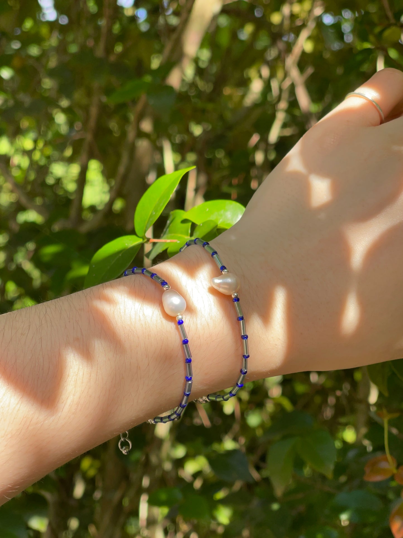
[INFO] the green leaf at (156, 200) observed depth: 27.7 cm
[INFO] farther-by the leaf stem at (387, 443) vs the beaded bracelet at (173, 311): 11.0 cm
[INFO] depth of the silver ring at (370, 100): 29.2 cm
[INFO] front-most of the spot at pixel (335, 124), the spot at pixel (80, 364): the spot at pixel (80, 364)
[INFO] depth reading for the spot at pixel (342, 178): 28.1 cm
